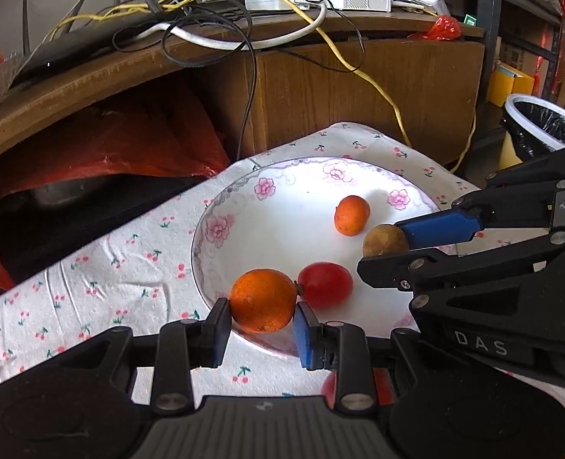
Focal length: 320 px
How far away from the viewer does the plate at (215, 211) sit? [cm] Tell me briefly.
The depth of the plate at (215, 211) is 23.1 centimeters.
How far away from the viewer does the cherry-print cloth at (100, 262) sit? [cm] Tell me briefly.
The depth of the cherry-print cloth at (100, 262) is 22.9 centimeters.
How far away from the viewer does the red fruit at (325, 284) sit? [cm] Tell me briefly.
The depth of the red fruit at (325, 284) is 18.3 centimeters.
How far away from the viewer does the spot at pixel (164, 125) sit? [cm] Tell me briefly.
The depth of the spot at pixel (164, 125) is 38.3 centimeters.
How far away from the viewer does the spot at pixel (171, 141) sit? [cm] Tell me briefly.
The depth of the spot at pixel (171, 141) is 37.0 centimeters.
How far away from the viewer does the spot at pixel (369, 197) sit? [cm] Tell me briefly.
The depth of the spot at pixel (369, 197) is 25.6 centimeters.
